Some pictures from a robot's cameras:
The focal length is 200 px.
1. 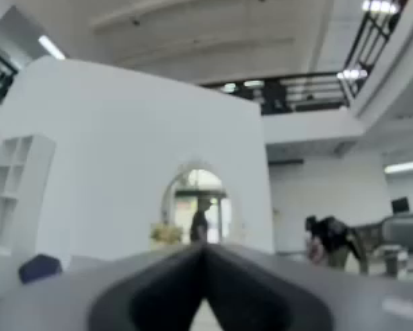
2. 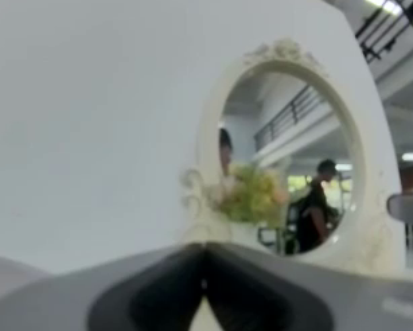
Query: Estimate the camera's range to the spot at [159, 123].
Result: about 0.54 metres
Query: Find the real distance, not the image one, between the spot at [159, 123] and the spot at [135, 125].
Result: about 0.07 metres
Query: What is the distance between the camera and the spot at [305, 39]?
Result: about 0.67 metres
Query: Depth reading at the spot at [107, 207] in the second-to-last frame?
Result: about 1.45 metres
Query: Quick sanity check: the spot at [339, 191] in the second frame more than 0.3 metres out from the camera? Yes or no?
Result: yes
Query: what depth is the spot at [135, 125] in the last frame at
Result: about 0.53 metres
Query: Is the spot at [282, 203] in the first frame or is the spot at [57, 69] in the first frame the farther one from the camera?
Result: the spot at [282, 203] in the first frame
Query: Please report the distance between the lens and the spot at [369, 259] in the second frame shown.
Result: about 0.48 metres
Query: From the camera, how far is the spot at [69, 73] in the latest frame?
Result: about 0.54 metres
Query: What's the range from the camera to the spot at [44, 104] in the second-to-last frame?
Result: about 2.05 metres
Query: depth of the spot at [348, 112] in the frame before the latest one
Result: about 2.82 metres
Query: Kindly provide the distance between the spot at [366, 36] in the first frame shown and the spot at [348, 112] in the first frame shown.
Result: about 1.23 metres
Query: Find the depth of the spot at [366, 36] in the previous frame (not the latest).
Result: about 2.26 metres
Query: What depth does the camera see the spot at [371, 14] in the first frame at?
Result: about 2.13 metres
